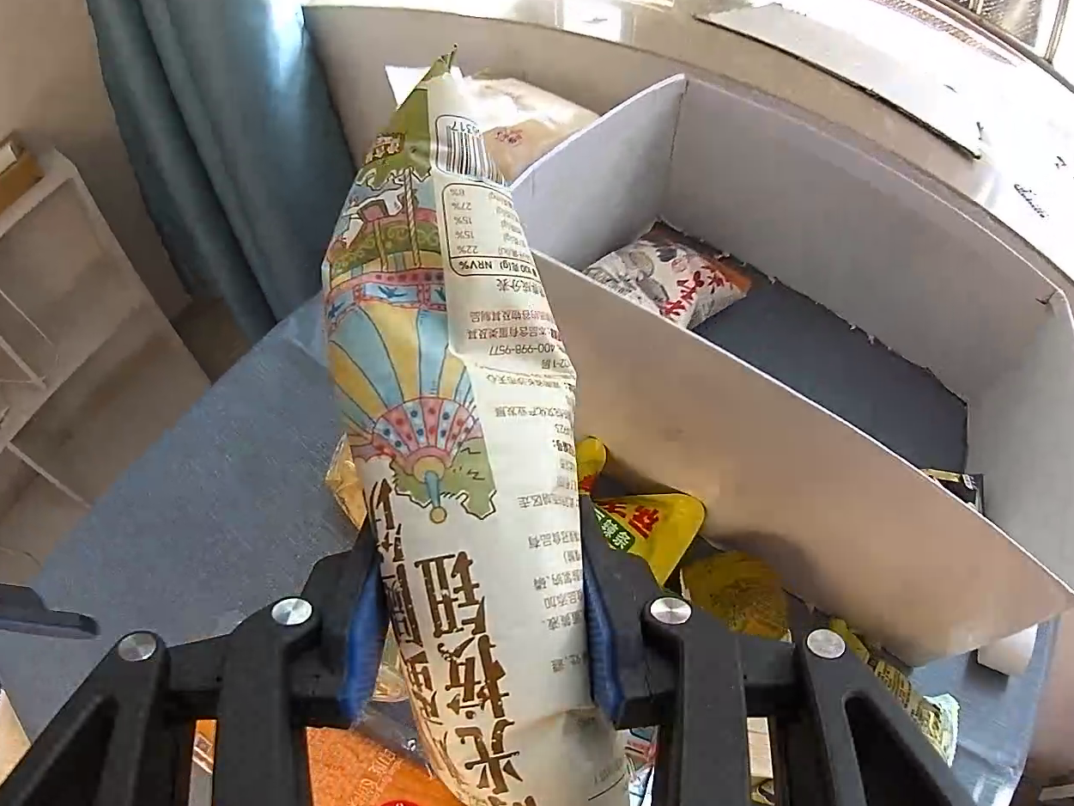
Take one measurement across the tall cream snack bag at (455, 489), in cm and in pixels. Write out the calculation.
Actual size ≈ 3.9 cm
Opposite edges: (369, 511), (574, 461)
Apparent size = √((574 - 369)² + (511 - 461)²) = 211 px
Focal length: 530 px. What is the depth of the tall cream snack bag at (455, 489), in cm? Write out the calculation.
Distance = focal length · actual size / apparent size = 530 · 3.9 / 211 = 9.8 cm
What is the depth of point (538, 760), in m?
0.073
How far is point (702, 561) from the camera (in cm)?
19.7
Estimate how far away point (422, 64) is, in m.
0.455
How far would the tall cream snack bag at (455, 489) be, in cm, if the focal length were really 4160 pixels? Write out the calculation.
Distance = focal length · actual size / apparent size = 4160 · 3.9 / 211 = 76.9 cm
